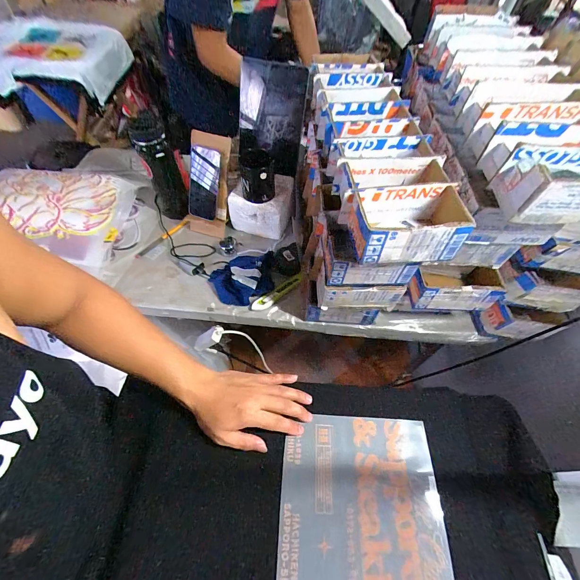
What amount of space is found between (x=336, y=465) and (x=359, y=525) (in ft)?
0.222

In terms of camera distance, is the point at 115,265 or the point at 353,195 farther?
the point at 115,265

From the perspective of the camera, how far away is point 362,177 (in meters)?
0.511

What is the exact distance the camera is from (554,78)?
1.662 feet

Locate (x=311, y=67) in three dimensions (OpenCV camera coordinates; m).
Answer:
(0.051, -0.530, 0.695)

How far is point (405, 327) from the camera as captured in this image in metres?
0.673

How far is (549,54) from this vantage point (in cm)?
54.7

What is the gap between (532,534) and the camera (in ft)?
1.236

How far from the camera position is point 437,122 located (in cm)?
56.5

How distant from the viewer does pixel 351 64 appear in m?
0.686

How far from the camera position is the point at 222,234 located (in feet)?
2.626

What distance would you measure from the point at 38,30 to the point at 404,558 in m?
2.536

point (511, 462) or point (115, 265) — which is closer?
point (511, 462)

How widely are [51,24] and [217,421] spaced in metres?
2.319

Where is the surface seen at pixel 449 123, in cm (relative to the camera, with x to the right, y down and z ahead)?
(29.7, -31.1, 54.5)

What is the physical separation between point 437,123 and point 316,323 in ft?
1.545

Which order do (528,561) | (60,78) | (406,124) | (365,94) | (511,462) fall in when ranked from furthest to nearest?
(60,78)
(365,94)
(406,124)
(511,462)
(528,561)

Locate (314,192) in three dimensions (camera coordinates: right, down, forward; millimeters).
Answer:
(54, -215, 644)

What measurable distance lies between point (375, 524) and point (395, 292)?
0.351 metres

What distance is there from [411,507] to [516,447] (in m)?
0.195

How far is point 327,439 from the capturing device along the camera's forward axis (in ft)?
1.364

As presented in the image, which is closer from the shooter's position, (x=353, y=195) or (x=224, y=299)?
(x=353, y=195)

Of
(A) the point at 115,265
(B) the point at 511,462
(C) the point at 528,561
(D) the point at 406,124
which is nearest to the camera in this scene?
(C) the point at 528,561
